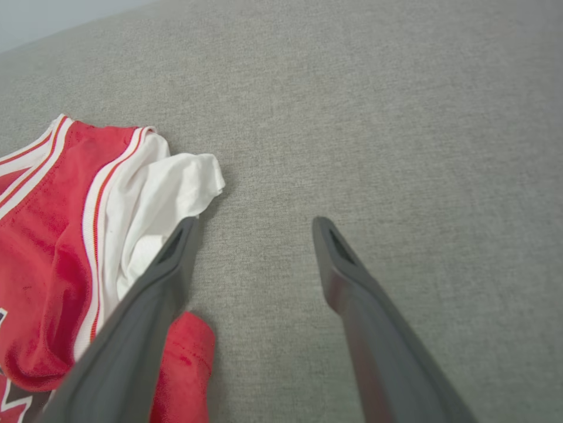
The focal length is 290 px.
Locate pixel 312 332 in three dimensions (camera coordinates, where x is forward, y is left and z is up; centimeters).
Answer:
(15.6, -1.6, -6.5)

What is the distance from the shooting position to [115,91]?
24.9cm

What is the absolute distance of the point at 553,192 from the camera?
0.555 feet

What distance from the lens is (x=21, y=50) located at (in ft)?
1.114

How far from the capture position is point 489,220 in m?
0.167

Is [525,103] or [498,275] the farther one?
[525,103]

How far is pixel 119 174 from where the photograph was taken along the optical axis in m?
0.166

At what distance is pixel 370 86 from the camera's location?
212 millimetres

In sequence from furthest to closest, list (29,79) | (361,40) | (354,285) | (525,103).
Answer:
(29,79) → (361,40) → (525,103) → (354,285)

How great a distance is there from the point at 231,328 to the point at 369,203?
0.109 m

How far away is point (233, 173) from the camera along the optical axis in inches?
7.69

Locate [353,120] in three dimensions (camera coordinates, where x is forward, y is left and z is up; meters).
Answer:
(0.201, -0.049, 0.062)

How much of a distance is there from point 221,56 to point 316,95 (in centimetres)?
10.0

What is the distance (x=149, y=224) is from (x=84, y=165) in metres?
0.080

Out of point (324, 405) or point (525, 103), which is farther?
point (525, 103)

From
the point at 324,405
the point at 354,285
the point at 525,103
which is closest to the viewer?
the point at 354,285

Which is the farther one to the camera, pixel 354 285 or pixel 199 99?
pixel 199 99

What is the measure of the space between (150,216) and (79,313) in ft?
0.222

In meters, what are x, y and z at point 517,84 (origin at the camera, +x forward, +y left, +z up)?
(0.200, -0.159, 0.085)

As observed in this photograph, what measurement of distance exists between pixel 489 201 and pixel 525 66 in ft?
0.371

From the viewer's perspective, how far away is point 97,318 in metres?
0.144

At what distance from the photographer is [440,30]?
228 mm

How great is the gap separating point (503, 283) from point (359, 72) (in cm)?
16.4
